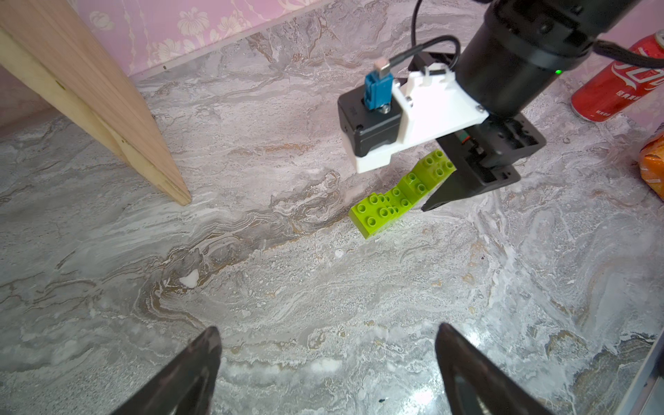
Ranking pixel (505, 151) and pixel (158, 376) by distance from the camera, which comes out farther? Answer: Pixel (505, 151).
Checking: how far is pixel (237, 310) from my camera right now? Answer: Approximately 10.4 inches.
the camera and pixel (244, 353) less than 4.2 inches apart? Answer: No.
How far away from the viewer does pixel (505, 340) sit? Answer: Approximately 10.8 inches.
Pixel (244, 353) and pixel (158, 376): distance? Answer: Approximately 8.4 inches.
